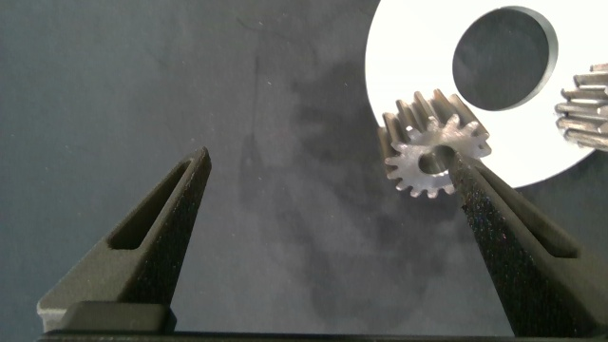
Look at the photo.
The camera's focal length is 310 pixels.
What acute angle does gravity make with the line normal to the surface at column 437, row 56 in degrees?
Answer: approx. 2°
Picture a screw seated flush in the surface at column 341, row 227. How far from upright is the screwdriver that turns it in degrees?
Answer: approx. 0°
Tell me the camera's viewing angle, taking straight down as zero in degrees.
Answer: approx. 17°
